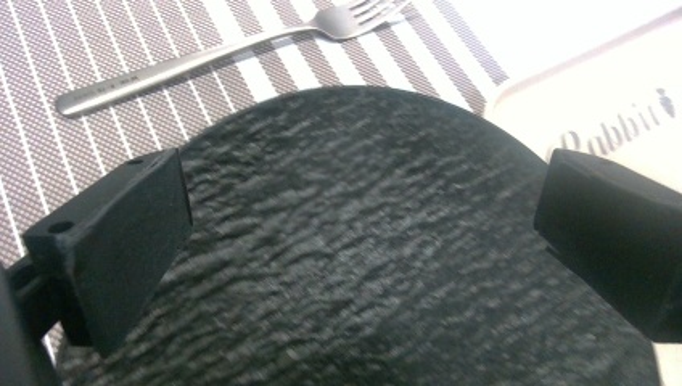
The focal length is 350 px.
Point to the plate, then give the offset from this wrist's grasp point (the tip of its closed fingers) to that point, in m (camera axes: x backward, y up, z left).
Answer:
(362,258), offset (-0.036, -0.031, -0.004)

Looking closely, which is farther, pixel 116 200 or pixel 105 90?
pixel 105 90

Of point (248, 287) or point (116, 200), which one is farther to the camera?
point (248, 287)

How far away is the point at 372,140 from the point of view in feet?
0.51

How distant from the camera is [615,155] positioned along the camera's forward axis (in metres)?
0.19

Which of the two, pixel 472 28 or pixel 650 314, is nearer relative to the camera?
pixel 650 314

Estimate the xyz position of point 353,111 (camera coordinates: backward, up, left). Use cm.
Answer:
(-15.4, 3.6, -0.5)

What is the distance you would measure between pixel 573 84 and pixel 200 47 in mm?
207

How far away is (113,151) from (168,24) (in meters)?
0.08

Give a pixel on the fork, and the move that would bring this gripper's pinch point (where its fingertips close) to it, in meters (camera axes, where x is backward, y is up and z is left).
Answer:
(217, 52), offset (-0.070, 0.067, 0.068)

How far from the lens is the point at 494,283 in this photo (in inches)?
5.61

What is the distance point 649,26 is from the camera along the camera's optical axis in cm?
22.0

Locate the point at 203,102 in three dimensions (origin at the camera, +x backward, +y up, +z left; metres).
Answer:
(-0.170, 0.045, 0.067)

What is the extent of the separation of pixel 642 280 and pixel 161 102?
186mm

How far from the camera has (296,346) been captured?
0.429 feet

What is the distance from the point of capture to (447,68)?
0.20m

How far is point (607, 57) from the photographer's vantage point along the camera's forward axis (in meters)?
0.21

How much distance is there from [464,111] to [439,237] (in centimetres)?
5.8

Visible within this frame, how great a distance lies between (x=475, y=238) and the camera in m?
0.15
